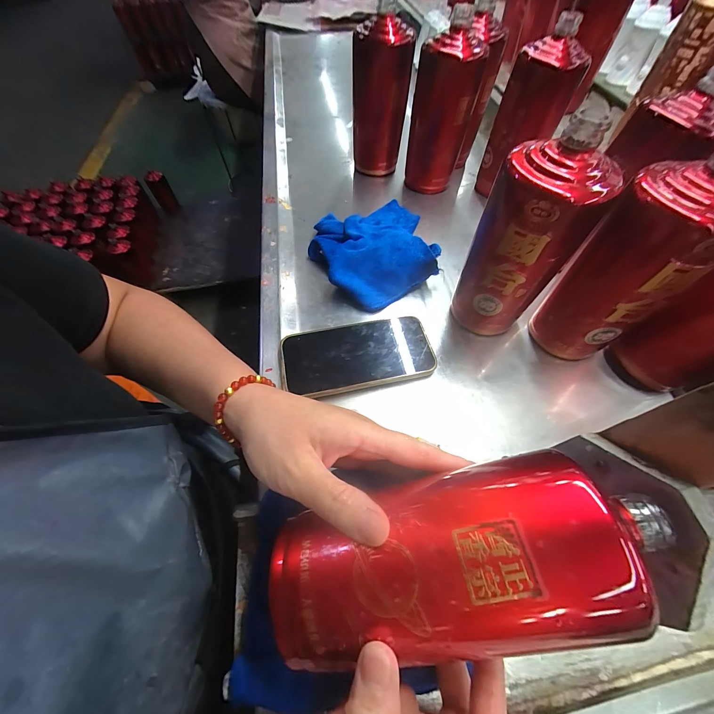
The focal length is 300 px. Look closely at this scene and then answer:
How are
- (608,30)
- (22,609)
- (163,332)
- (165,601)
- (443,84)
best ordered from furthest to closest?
(608,30) > (443,84) > (163,332) > (165,601) > (22,609)

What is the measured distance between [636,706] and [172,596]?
0.30 meters

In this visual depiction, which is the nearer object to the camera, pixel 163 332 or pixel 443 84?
pixel 163 332

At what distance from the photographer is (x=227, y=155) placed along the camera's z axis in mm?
1613

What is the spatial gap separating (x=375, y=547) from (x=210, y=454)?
10.31 inches

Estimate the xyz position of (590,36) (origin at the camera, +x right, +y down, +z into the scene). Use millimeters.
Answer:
(353, -484, 455)

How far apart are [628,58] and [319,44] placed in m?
0.73

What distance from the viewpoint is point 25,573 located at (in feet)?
0.45

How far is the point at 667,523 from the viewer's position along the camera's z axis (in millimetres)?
147

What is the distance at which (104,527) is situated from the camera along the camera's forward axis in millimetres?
163

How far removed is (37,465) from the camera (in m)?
0.15

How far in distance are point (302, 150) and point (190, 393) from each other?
3.842 ft

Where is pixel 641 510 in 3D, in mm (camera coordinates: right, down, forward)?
(145, 78, 153)

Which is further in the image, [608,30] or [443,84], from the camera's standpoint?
[608,30]

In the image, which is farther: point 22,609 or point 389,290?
point 389,290

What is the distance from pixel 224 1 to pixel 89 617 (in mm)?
1321

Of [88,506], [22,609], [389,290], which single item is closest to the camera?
[22,609]

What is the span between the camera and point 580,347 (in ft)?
1.01

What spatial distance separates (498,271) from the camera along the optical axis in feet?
0.88

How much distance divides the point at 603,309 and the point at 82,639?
412 millimetres

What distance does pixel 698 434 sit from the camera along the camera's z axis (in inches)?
5.61

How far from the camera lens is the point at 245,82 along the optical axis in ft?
3.31

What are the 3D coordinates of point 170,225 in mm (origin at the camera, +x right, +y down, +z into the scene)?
(-786, -554, 1267)
